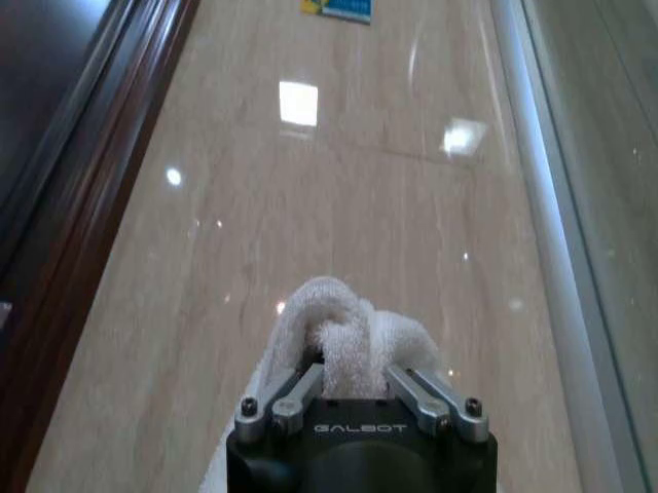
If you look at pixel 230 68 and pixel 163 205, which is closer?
pixel 163 205

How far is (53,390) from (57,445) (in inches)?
1.40

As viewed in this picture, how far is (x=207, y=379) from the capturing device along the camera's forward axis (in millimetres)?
300

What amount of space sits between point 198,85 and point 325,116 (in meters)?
0.173

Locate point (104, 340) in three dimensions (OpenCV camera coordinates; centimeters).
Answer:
(-21.0, 6.2, 30.5)

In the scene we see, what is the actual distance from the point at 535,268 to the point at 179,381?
382 mm

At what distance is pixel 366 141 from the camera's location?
0.431 m

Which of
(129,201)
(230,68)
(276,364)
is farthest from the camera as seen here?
(230,68)

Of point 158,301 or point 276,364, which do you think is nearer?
point 276,364

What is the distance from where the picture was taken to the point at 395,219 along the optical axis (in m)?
0.386

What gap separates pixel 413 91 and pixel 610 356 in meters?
0.331

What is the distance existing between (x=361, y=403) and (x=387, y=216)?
0.263 m

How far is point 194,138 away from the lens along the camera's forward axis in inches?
16.08

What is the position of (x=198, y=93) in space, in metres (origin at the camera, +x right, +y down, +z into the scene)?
(-0.176, -0.156, 0.439)

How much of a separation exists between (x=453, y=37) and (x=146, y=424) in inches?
22.71

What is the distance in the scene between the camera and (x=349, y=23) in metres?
0.529

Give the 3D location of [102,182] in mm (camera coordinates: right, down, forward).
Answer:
(-246, -55, 354)

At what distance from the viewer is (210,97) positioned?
0.438m

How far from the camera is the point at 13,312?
0.292 metres

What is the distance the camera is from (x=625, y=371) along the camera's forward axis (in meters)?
0.289

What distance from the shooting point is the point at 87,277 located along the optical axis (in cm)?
32.3

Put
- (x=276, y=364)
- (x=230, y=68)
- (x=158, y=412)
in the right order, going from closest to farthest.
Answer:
(x=276, y=364)
(x=158, y=412)
(x=230, y=68)
